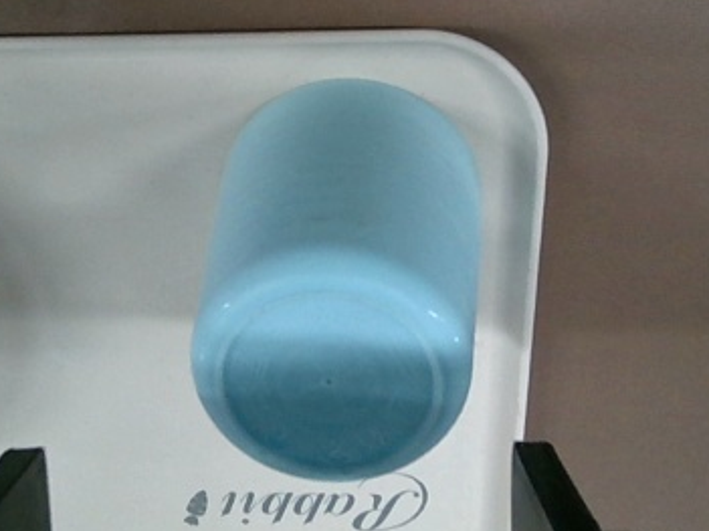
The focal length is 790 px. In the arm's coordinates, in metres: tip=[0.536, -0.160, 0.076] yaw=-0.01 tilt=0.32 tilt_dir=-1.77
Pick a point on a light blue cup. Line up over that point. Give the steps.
Light blue cup: pixel (340, 277)
Going straight down, the gripper lands at: (315, 263)
Offset right in the picture ≈ 0.013 m
Offset up in the picture ≈ 0.048 m
Picture right, in the arm's axes = (cos(yaw), sin(yaw)) = (cos(-0.01), sin(-0.01)) = (1.000, -0.010)
Picture up, in the arm's axes = (-sin(yaw), cos(yaw)) = (0.010, 1.000)
Move = offset right · picture right + offset up · picture up = 0.013 · (1.000, -0.010) + 0.048 · (0.010, 1.000) = (0.013, 0.048) m
Target = tip + move = (0.536, -0.160) + (0.013, 0.048) = (0.549, -0.112) m
Length of the move = √(0.013² + 0.048²) = 0.050 m
Lined up before the move (within 0.02 m)? 0.050 ≥ 0.02, so no
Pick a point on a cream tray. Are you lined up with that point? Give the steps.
Cream tray: pixel (85, 116)
Going straight down, the gripper lands at: (315, 263)
Offset right in the picture ≈ -0.064 m
Offset up in the picture ≈ 0.047 m
Picture right, in the arm's axes = (cos(yaw), sin(yaw)) = (cos(-0.01), sin(-0.01)) = (1.000, -0.010)
Picture up, in the arm's axes = (-sin(yaw), cos(yaw)) = (0.010, 1.000)
Move = offset right · picture right + offset up · picture up = -0.064 · (1.000, -0.010) + 0.047 · (0.010, 1.000) = (-0.064, 0.048) m
Target = tip + move = (0.536, -0.160) + (-0.064, 0.048) = (0.472, -0.112) m
Length of the move = √((-0.064)² + 0.048²) = 0.080 m
Lined up (within 0.02 m)? 0.080 ≥ 0.02, so no
